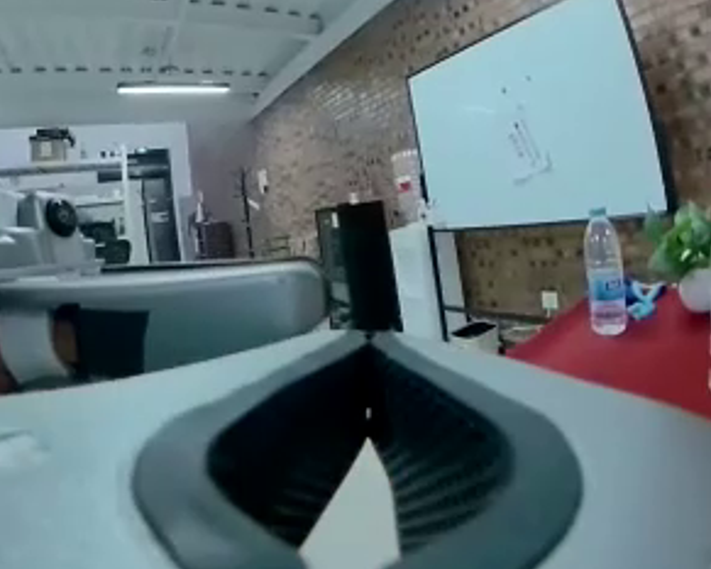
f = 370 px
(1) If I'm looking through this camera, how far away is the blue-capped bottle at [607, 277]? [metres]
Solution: 0.6
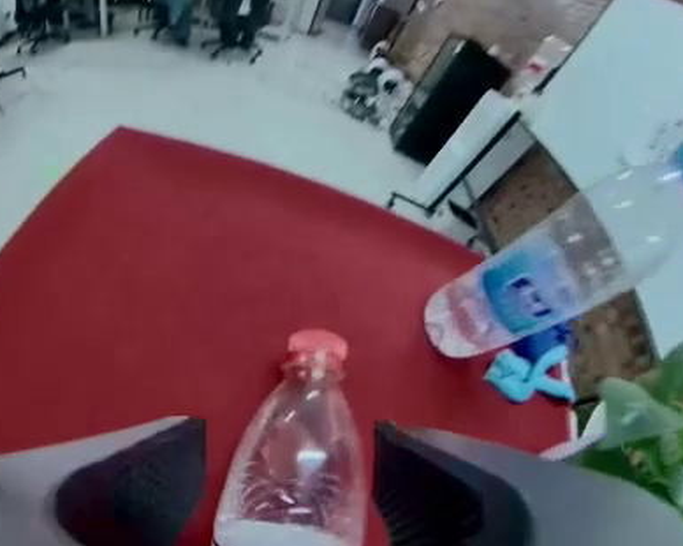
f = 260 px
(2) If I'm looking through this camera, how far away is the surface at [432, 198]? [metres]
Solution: 1.8
